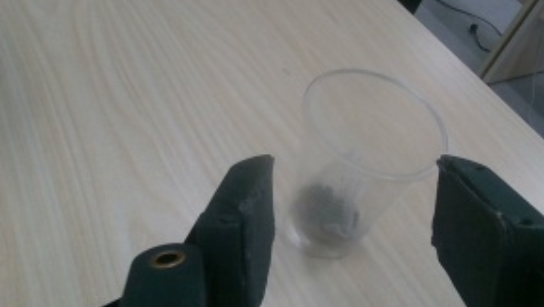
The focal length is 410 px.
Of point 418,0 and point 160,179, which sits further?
point 418,0

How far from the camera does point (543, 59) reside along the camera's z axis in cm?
161.4

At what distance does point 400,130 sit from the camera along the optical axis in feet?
0.675

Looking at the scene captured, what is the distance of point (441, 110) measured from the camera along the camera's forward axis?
0.354m

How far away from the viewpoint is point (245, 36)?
367 millimetres

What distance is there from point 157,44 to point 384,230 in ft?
0.741

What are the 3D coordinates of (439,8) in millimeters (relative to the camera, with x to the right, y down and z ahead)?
(822, -712, 1930)

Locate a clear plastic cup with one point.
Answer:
(362, 159)

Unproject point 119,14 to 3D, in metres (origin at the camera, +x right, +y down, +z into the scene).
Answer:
(-0.124, -0.114, 0.351)

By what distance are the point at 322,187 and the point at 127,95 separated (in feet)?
0.562

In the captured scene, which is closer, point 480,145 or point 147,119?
point 147,119

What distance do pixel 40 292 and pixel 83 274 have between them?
19mm

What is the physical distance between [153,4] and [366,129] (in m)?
0.244

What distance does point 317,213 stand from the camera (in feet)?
0.676

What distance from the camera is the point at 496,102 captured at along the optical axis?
381mm

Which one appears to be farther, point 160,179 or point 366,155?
point 160,179

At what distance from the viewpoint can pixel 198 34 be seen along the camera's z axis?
0.354 m

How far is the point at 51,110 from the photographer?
273mm
